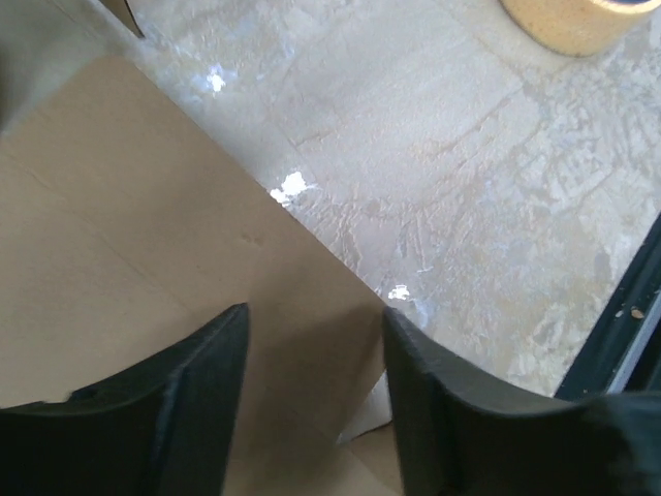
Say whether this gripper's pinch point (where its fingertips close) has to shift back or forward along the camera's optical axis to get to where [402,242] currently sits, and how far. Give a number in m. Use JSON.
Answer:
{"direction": "forward", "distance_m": 0.045}

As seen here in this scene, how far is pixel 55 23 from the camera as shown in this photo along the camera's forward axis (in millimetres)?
171

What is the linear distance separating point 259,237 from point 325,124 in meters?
0.068

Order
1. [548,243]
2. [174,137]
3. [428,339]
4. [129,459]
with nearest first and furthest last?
[129,459], [428,339], [174,137], [548,243]

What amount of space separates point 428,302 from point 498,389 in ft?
0.370

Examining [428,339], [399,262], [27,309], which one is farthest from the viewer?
[399,262]

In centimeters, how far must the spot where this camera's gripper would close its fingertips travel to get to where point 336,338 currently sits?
2.1

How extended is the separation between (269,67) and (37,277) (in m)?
0.134

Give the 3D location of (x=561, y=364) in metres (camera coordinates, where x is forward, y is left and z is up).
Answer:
(0.203, -0.114, -0.057)

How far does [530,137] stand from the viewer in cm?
23.0

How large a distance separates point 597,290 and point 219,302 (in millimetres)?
199

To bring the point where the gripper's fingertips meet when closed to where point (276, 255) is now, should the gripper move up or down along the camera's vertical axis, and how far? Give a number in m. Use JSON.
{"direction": "up", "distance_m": 0.023}

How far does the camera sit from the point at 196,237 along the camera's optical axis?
162 mm

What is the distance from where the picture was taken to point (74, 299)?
14.8 centimetres

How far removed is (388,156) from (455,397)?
15.0cm

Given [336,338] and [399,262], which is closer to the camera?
[336,338]

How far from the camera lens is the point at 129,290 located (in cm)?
15.3

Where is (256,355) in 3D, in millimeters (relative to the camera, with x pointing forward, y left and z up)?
(159, 32, -41)

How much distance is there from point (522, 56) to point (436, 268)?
150 millimetres

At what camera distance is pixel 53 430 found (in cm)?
4.6

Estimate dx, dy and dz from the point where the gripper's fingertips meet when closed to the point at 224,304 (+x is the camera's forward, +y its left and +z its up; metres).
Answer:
(0.011, 0.036, 0.003)

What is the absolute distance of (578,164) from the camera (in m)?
0.236

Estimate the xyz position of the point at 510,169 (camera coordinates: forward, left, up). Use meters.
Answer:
(0.221, -0.096, 0.045)

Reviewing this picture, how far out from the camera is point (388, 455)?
16.1cm

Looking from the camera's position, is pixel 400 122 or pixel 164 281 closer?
pixel 164 281

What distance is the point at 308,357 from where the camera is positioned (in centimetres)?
16.2
